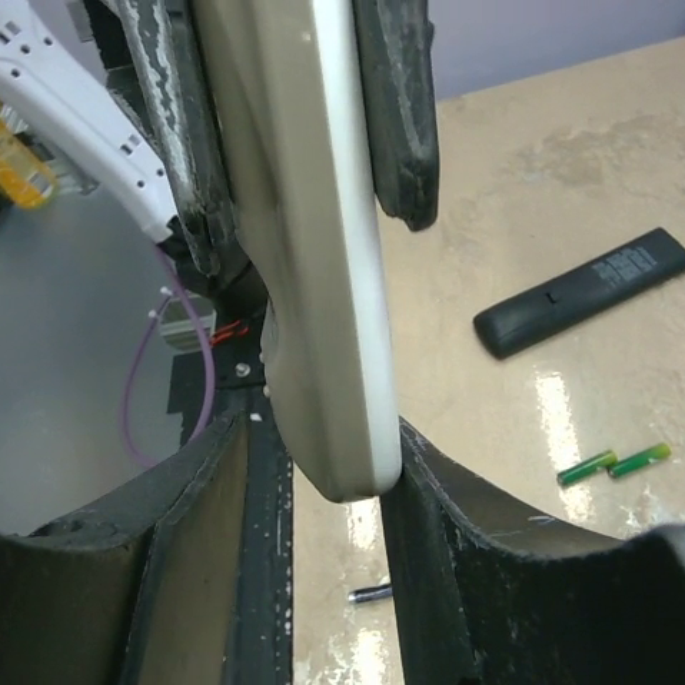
Prompt: What's the depth of the long black remote in this frame? Use inches. Round it. Tell me briefly.
Response: It's about 18 inches away.

Prompt: What's the real length of the long black remote, longest dimension? Use inches. Round it. Tell me briefly.
Response: My estimate is 7 inches.

